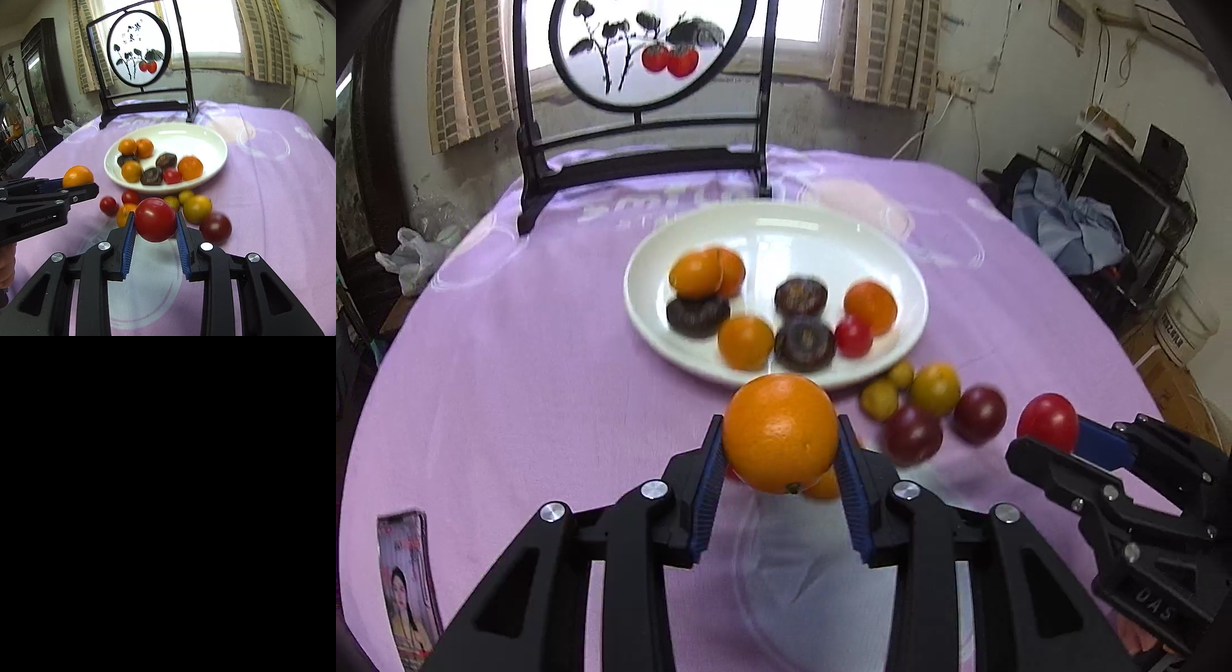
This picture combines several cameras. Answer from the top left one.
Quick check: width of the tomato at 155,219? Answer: About 2.9 cm
